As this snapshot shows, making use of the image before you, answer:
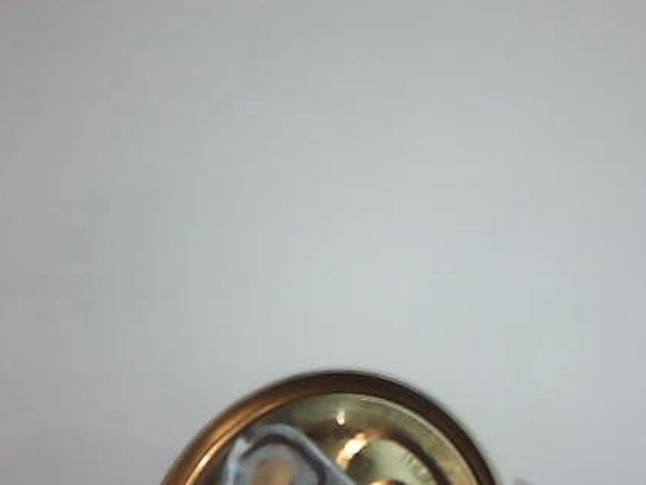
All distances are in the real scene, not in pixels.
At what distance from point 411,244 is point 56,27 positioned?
233 mm

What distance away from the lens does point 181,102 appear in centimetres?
32.4

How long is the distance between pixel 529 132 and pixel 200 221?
0.135 metres

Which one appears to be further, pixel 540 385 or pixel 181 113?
pixel 181 113

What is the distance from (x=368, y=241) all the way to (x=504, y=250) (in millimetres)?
50

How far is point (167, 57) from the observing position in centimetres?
34.5

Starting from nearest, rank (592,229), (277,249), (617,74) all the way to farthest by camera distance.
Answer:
(592,229), (277,249), (617,74)

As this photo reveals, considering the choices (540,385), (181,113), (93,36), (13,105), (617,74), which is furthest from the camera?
(93,36)

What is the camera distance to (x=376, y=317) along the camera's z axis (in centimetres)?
23.9

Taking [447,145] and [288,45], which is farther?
[288,45]

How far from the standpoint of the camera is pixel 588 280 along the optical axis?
232mm

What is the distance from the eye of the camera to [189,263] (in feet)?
0.881

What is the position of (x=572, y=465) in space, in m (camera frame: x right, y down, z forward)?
(0.072, 0.065, 0.197)

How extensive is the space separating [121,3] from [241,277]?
7.64 inches

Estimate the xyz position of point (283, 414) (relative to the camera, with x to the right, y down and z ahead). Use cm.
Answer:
(-0.6, 2.6, 10.6)

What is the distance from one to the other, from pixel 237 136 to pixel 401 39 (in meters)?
0.089

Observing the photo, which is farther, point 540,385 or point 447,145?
point 447,145

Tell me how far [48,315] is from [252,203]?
0.084m

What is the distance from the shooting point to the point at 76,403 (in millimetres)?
241

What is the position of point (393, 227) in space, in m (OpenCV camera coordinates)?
(0.026, -0.006, 0.261)

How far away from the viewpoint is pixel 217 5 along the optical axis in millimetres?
363

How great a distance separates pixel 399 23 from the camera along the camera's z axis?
331mm

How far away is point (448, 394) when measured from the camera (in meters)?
0.217
